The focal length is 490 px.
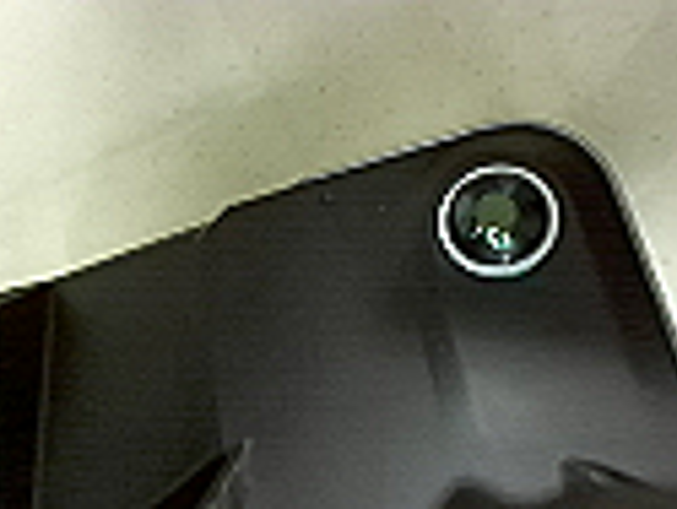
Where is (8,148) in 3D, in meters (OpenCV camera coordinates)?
(-0.518, -0.166, 0.757)

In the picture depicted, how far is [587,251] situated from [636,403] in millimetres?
65

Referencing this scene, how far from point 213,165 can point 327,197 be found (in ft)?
1.35

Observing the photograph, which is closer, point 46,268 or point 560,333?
point 560,333

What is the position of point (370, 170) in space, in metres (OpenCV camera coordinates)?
(0.017, -0.043, 0.251)

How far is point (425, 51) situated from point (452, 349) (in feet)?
1.36

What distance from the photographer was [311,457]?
9.90 inches

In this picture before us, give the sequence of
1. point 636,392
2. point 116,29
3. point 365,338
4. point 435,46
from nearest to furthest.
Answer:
point 636,392 → point 365,338 → point 435,46 → point 116,29

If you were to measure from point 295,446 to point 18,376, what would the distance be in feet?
0.81

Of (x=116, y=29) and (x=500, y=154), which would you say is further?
(x=116, y=29)

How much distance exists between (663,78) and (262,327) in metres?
0.44

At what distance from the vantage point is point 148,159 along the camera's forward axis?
0.67 metres

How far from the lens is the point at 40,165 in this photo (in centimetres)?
73.3

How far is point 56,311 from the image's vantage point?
39.4cm

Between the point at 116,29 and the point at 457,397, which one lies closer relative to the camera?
the point at 457,397

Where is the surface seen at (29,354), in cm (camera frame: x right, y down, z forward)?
(-24.1, 7.8, 37.7)

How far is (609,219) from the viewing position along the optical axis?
0.695 ft

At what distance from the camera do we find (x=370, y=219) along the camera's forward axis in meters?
0.25

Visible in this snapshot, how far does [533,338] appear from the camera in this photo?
219 mm

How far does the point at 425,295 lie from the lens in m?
0.24

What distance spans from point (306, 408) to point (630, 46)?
457 mm

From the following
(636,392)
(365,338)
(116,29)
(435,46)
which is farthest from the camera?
(116,29)

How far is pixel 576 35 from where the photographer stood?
0.49 m
